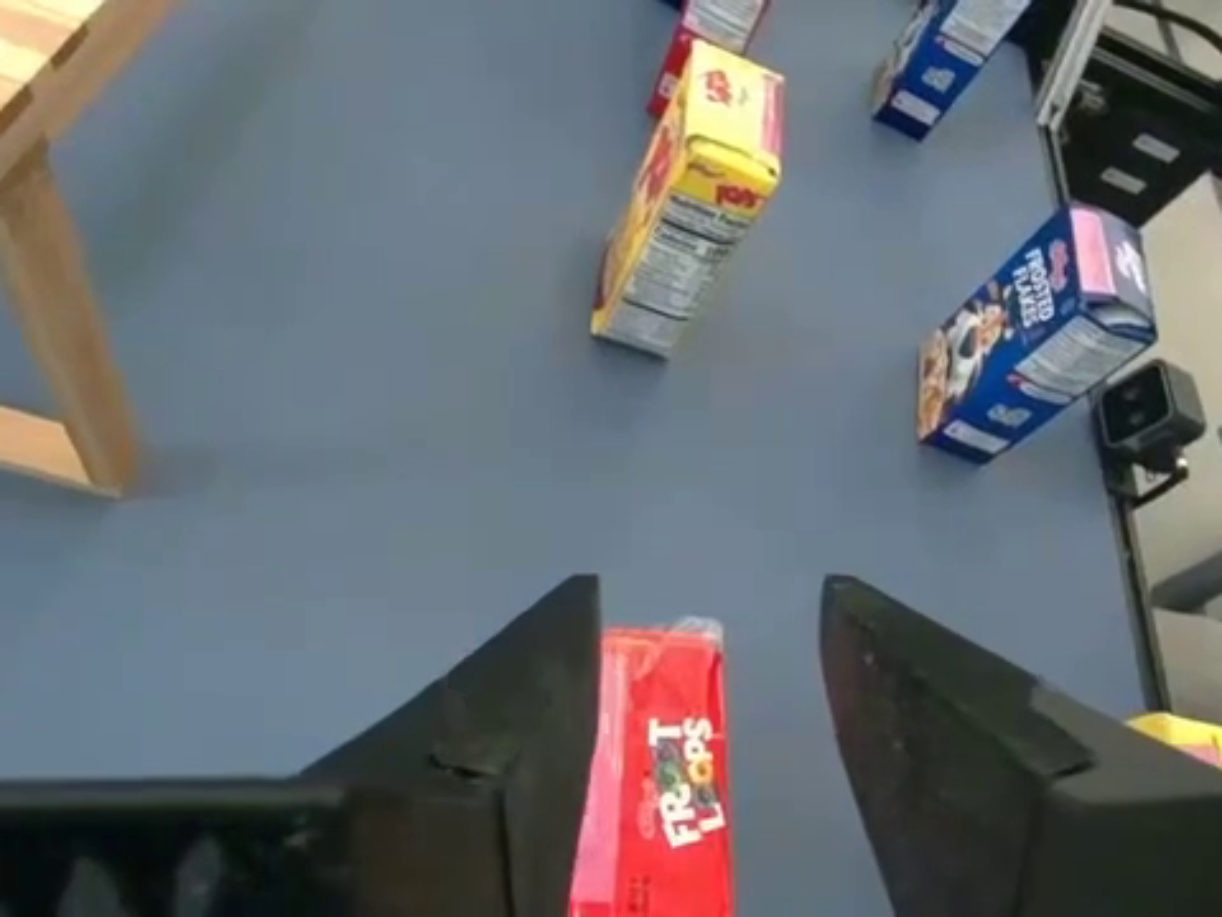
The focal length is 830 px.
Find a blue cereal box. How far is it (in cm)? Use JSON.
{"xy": [1052, 322], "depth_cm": 36.5}
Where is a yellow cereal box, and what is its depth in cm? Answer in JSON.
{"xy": [709, 179], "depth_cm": 31.4}
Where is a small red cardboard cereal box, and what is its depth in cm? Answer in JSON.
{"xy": [658, 839], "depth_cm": 19.3}
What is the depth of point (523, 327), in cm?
39.0
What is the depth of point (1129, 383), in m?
0.483
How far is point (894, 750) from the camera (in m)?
0.082
